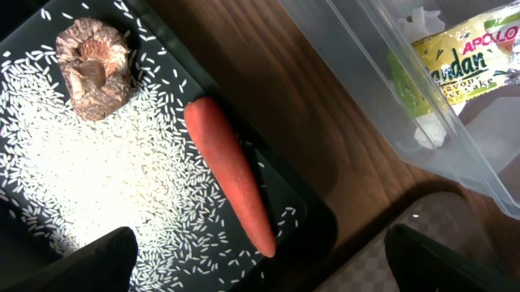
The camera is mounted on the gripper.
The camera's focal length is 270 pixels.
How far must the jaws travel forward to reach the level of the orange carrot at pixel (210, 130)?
approx. 3.8 inches

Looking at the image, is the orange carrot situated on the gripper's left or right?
left

